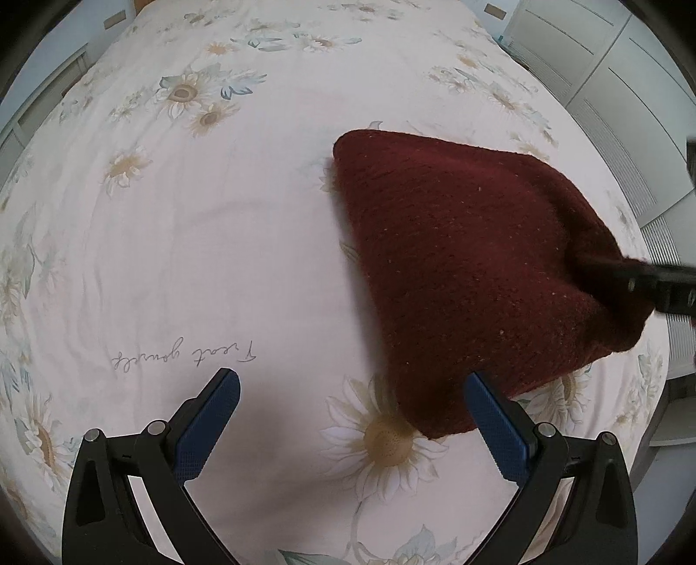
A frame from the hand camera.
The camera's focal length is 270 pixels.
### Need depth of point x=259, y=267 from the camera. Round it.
~19 centimeters.

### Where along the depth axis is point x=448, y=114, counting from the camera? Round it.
~29 centimeters.

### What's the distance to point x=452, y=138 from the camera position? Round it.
~27 centimeters.

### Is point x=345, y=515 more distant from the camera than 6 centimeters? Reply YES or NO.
YES.

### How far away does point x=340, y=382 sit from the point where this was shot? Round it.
~17 centimeters.

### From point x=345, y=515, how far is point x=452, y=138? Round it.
~40 centimeters.

